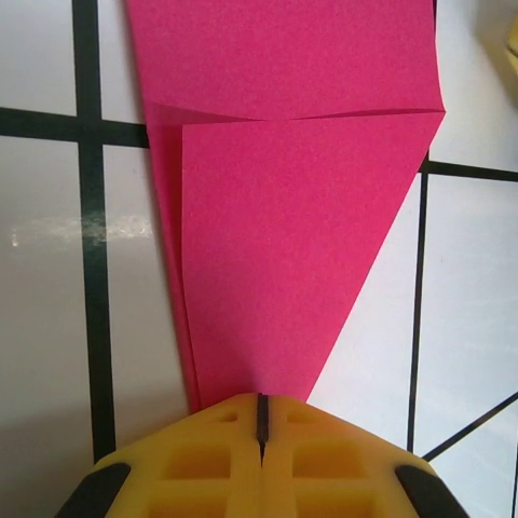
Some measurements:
### Is the robot's tool lined up with the paper at (348, 67), allowing 3 centimetres of error?
No

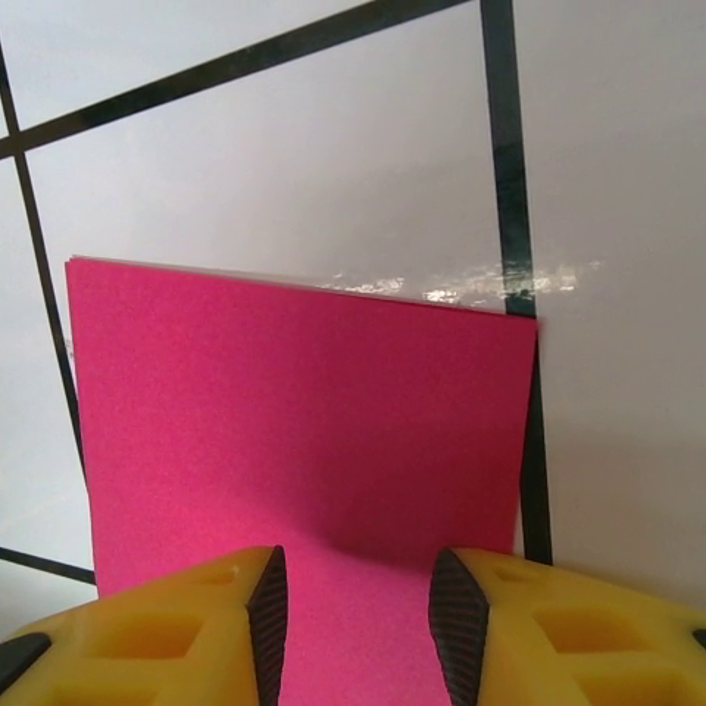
### Is the robot's tool lined up with the pink paper at (328, 425), allowing 1 centimetre of error?
No

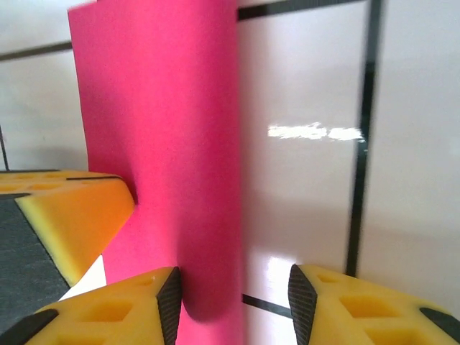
### Is the robot's tool lined up with the pink paper at (157, 70), allowing 3 centimetres of error?
No

